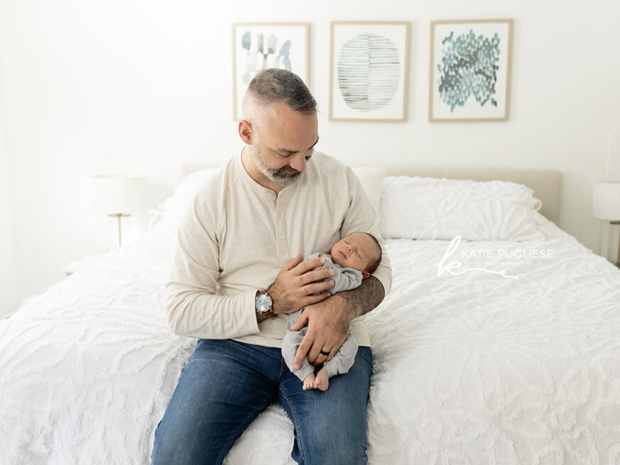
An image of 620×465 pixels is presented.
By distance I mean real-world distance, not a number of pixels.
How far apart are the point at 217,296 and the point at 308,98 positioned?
523 millimetres

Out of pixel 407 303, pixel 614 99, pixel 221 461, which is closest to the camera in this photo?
pixel 221 461

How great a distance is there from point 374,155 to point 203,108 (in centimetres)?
103

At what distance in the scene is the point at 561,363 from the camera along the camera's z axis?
1351 millimetres

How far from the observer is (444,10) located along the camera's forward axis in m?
3.15

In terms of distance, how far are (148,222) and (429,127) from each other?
176 centimetres

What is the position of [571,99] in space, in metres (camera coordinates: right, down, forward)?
(1.42, -0.72, 3.13)

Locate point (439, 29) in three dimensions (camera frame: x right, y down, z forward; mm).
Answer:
(705, -1103, 3157)

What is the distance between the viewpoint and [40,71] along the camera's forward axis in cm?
339

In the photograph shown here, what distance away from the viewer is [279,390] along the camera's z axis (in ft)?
4.52

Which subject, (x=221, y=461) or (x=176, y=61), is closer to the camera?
(x=221, y=461)

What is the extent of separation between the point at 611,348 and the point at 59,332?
4.53 feet

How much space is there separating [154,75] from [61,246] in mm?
1184

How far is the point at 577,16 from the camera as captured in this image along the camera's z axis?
121 inches

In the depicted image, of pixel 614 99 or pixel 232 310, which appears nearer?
pixel 232 310

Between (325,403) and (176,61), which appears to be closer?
(325,403)

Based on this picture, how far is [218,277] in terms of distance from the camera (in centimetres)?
152

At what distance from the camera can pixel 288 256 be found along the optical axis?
1483mm

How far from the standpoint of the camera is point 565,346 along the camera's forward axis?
1.43m

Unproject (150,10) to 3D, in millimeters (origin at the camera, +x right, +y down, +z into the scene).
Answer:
(-900, -1251, 3307)

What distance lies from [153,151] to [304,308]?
234 cm

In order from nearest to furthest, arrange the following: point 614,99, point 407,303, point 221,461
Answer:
point 221,461, point 407,303, point 614,99

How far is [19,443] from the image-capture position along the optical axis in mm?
1282
